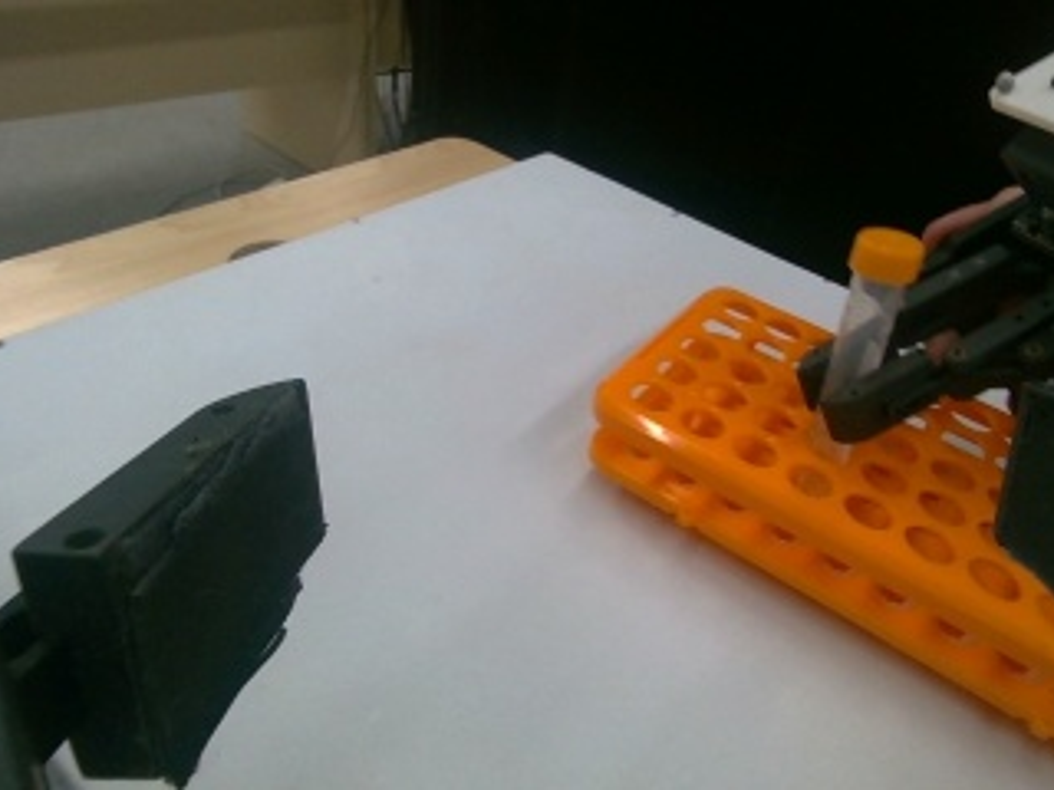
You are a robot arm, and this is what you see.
width (the orange cap):
2.1 centimetres.
measured depth of the orange rack:
24.9 centimetres.
the orange cap observed depth:
22.8 centimetres.
